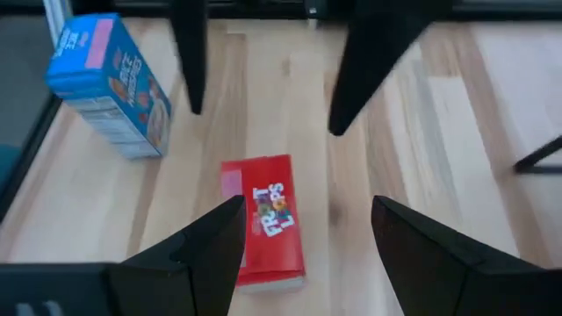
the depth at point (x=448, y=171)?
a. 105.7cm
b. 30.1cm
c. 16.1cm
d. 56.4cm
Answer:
b.
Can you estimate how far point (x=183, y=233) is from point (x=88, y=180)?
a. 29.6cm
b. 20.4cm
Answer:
a.
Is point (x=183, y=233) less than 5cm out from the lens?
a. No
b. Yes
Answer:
a.
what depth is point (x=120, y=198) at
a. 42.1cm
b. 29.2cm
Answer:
b.
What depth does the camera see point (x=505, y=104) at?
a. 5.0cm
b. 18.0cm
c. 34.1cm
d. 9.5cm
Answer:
c.
